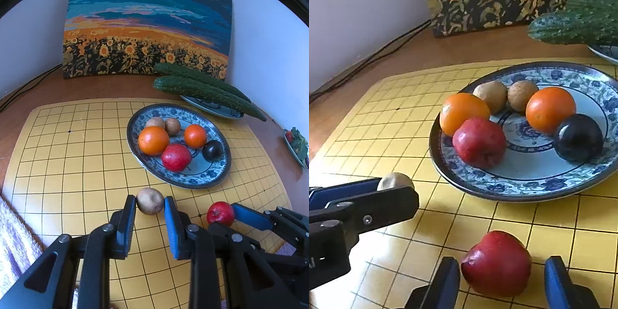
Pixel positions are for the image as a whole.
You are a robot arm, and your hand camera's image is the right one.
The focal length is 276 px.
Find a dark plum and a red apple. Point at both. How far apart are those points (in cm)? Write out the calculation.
Dark plum: at (579, 139), depth ≈ 14.9 cm
Red apple: at (479, 141), depth ≈ 15.8 cm
Gap across the image ≈ 5.6 cm
Depth gap = 15.8 − 14.9 = 0.9 cm
Straight-line distance = √(gap across the image² + depth gap²) = √(5.6² + 0.9²) = 5.7 cm
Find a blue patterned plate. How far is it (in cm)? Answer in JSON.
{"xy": [525, 189], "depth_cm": 15.6}
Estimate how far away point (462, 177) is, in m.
0.17
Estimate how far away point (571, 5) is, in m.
0.27
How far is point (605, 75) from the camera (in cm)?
19.6
